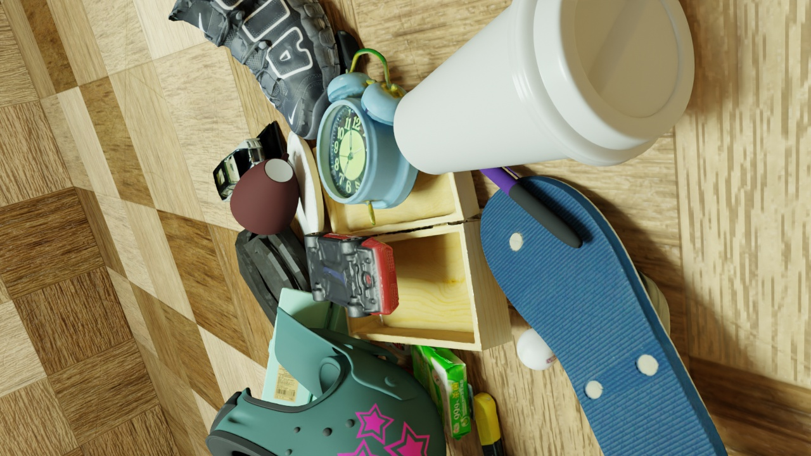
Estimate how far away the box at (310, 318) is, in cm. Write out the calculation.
Edge pixels: (310, 292), (284, 405)
Actual size ≈ 15.7 cm
Size in pixels = √((310 − 284)² + (405 − 292)²) = 116 px
Focal length ≈ 580 px
Depth = focal length × actual size ÷ size in pixels = 580 × 15.7 ÷ 116 = 78.5 cm
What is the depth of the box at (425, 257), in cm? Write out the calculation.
Edge pixels: (418, 174), (456, 349)
Actual size ≈ 19.9 cm
Size in pixels = √((456 − 418)² + (349 − 174)²) = 179 px
Depth = focal length × actual size ÷ size in pixels = 580 × 19.9 ÷ 179 = 64.5 cm
